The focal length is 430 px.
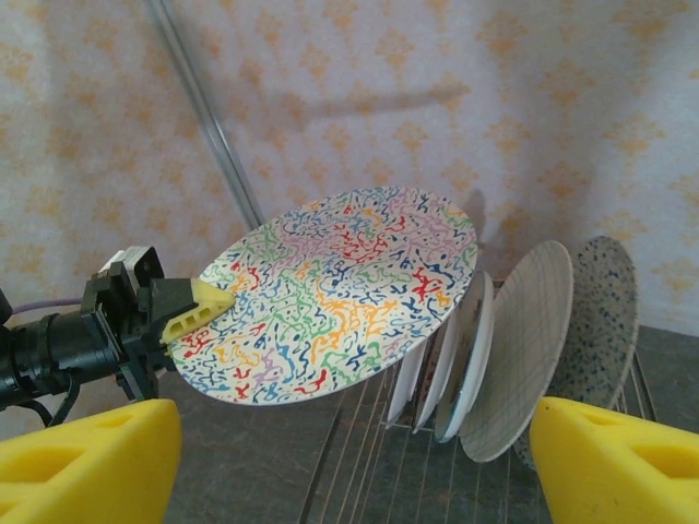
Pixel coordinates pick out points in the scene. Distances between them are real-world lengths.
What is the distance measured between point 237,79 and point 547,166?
54.5 cm

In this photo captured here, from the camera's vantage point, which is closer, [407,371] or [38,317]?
[407,371]

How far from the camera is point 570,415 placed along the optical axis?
0.262 feet

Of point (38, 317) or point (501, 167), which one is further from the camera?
point (38, 317)

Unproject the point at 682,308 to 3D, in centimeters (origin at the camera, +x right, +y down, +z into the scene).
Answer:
(43.4, 6.6, 55.9)

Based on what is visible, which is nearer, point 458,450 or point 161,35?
point 458,450

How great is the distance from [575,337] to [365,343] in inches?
11.12

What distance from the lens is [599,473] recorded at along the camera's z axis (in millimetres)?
69

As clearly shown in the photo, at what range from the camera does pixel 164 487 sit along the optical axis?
0.284 feet

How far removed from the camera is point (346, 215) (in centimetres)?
41.2

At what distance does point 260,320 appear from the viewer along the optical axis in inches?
12.91

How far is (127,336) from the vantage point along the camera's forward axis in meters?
0.308

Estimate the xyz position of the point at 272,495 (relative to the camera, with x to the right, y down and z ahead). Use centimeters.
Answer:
(-10.4, 30.2, 54.0)

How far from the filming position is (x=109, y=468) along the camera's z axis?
6.8 cm

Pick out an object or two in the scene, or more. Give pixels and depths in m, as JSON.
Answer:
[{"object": "beige plaid plate", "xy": [519, 349], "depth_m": 0.456}, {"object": "grey speckled plate", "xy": [606, 317], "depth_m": 0.395}]

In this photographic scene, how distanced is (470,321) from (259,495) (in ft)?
1.142

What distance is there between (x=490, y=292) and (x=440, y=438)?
170 mm

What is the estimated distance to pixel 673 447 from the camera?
0.231 ft
